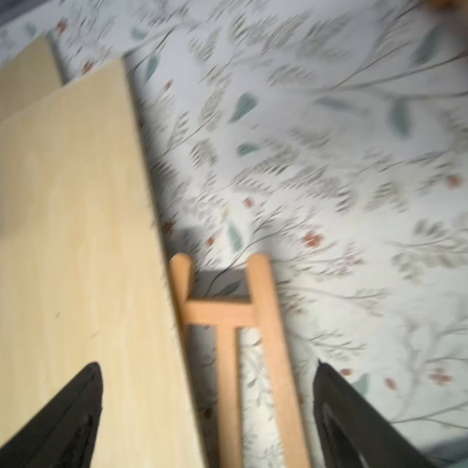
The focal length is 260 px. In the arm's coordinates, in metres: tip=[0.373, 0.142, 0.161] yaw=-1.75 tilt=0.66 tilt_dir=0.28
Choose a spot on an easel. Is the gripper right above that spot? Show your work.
Easel: at (231, 314)
Going straight down, the gripper lands at: (260, 317)
Error right in the image ≈ -0.025 m
Error up in the image ≈ -0.001 m
Image right, in the arm's axes = (cos(yaw), sin(yaw)) = (cos(-1.75), sin(-1.75)) = (-0.178, -0.984)
Image up, in the arm's axes = (-sin(yaw), cos(yaw)) = (0.984, -0.178)
Move = error right * image right + error up * image up = -0.025 * (-0.178, -0.984) + (-0.001) * (0.984, -0.178) = (0.003, 0.025) m
New position = tip + move = (0.373, 0.142) + (0.003, 0.025) = (0.376, 0.167) m
Length of the move = sqrt(0.003^2 + 0.025^2) = 0.025 m
Lined up (within 0.02 m)? 0.025 >= 0.02, so no
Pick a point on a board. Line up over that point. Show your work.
Board: at (33, 256)
Going straight down, the gripper lands at: (260, 317)
Error right in the image ≈ -0.234 m
Error up in the image ≈ 0.044 m
Image right, in the arm's axes = (cos(yaw), sin(yaw)) = (cos(-1.75), sin(-1.75)) = (-0.178, -0.984)
Image up, in the arm's axes = (-sin(yaw), cos(yaw)) = (0.984, -0.178)
Move = error right * image right + error up * image up = -0.234 * (-0.178, -0.984) + 0.044 * (0.984, -0.178) = (0.085, 0.222) m
New position = tip + move = (0.373, 0.142) + (0.085, 0.222) = (0.458, 0.364) m
Length of the move = sqrt(0.085^2 + 0.222^2) = 0.238 m
Already lined up (within 0.02 m)? 0.238 >= 0.02, so no
